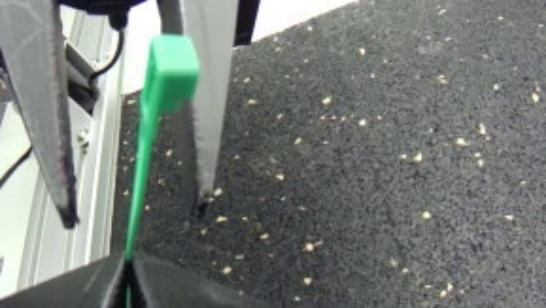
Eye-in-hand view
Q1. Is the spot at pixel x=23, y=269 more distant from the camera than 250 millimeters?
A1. Yep

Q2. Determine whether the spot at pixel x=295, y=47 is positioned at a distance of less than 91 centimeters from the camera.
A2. Yep

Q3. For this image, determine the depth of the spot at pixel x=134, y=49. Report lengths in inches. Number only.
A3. 18.5

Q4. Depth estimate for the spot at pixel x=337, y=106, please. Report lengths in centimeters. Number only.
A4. 31.9

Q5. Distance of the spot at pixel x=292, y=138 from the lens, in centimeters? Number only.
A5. 31.7

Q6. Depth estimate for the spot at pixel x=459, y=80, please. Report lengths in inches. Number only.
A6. 11.4

